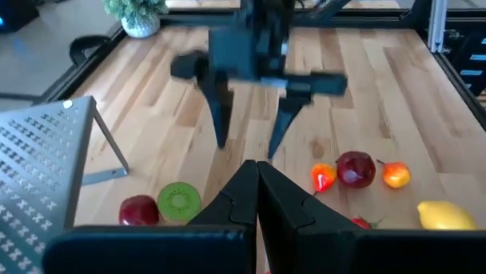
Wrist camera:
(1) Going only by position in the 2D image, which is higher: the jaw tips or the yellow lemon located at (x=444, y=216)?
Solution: In the 2D image, the jaw tips appear higher than the yellow lemon located at (x=444, y=216).
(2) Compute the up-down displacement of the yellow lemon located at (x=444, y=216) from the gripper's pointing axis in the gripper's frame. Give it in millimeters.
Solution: You need 121 millimetres down.
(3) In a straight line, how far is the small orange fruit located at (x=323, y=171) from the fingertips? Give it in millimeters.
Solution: Roughly 250 millimetres.
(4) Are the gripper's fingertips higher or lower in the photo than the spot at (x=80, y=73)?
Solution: In the photo, the gripper's fingertips appear lower than the spot at (x=80, y=73).
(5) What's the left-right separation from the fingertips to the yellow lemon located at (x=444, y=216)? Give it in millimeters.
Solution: Roughly 214 millimetres right.
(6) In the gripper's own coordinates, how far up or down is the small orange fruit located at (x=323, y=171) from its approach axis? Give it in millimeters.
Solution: Go 106 millimetres down.
